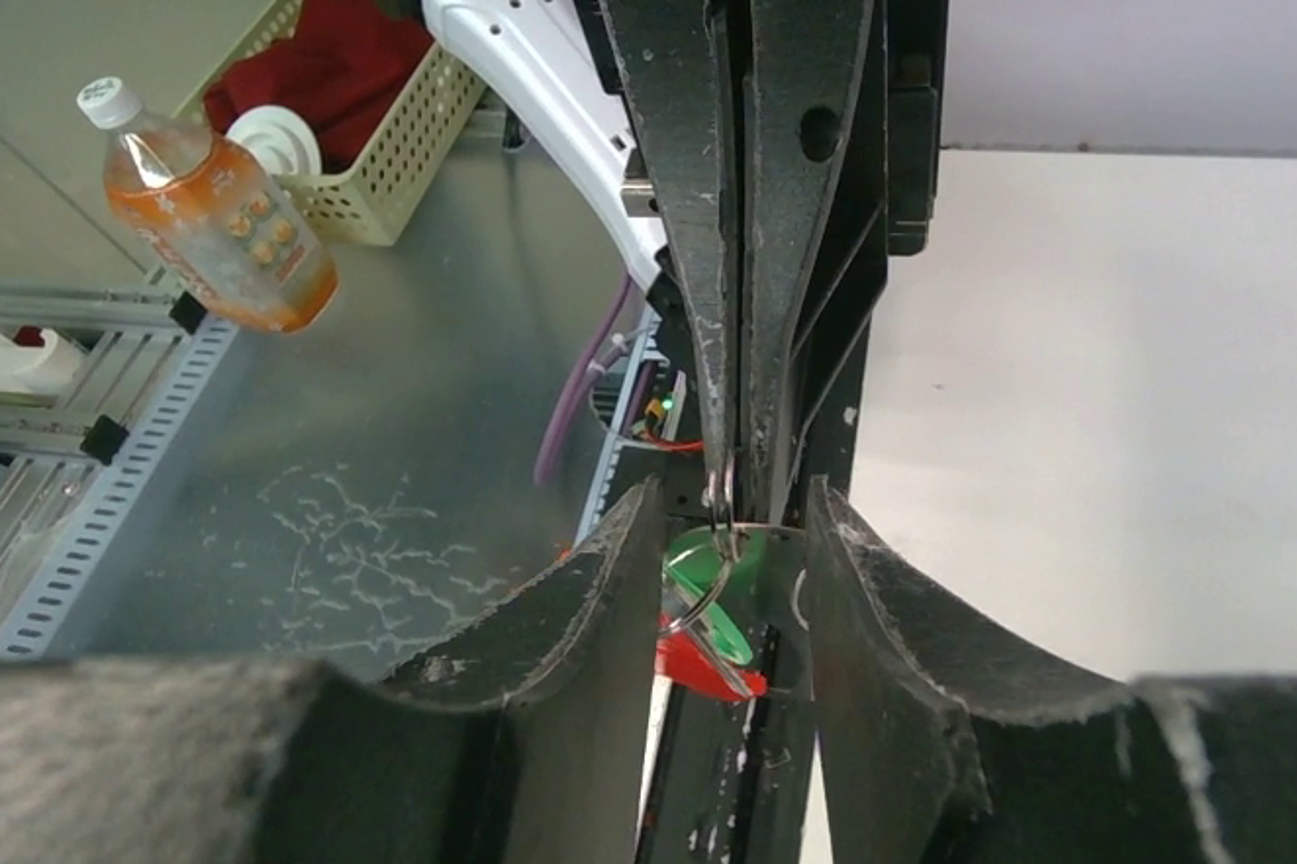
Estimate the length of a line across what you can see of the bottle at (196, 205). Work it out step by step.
Actual size ≈ 9.0 cm
Opposite edges: (154, 248), (248, 154)
Apparent size = √((248 - 154)² + (248 - 154)²) = 133 px
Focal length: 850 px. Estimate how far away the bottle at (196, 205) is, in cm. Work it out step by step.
Depth = focal length · actual size / apparent size = 850 · 9.0 / 133 = 57.5 cm
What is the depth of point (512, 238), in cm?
68.5
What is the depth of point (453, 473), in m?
0.570
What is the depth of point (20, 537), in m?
0.590
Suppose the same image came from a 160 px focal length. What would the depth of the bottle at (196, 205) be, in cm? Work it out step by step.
Depth = focal length · actual size / apparent size = 160 · 9.0 / 133 = 10.8 cm
